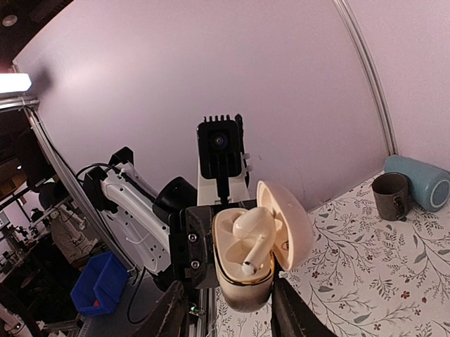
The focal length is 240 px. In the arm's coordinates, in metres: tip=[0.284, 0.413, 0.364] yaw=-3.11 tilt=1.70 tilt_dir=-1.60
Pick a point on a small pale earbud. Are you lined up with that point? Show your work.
Small pale earbud: at (254, 227)
Spot straight below the gripper: (228, 289)
Gap right in the picture ≈ 0.021 m
Gap up in the picture ≈ 0.010 m
Picture right, in the arm's axes = (cos(yaw), sin(yaw)) = (cos(-3.11), sin(-3.11)) = (-1.000, -0.032)
Picture up, in the arm's axes = (-sin(yaw), cos(yaw)) = (0.032, -1.000)
Move = gap right × picture right + gap up × picture up = 0.021 × (-1.000, -0.032) + 0.010 × (0.032, -1.000) = (-0.021, -0.011) m
Target = tip + move = (0.284, 0.413) + (-0.021, -0.011) = (0.263, 0.402) m
Length of the move = √((-0.021)² + (-0.011)²) = 0.024 m
Lined up (within 0.02 m)? 0.024 ≥ 0.02, so no
